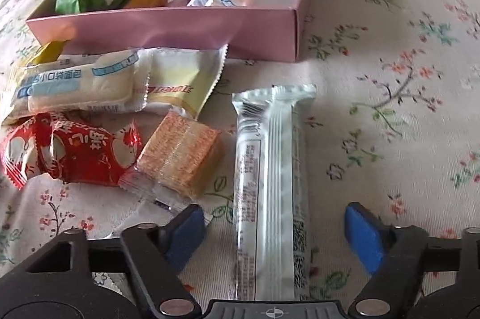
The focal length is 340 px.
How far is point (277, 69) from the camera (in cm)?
22.9
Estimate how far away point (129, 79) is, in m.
0.206
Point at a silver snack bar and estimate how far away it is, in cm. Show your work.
Position in the image: (271, 192)
Endpoints: (233, 192), (306, 192)
Apparent size = 306 − 233 = 73 px
Actual size ≈ 2.9 cm
Depth = focal length × actual size / apparent size = 340 × 2.9 / 73 = 13.5 cm
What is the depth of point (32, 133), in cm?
17.1
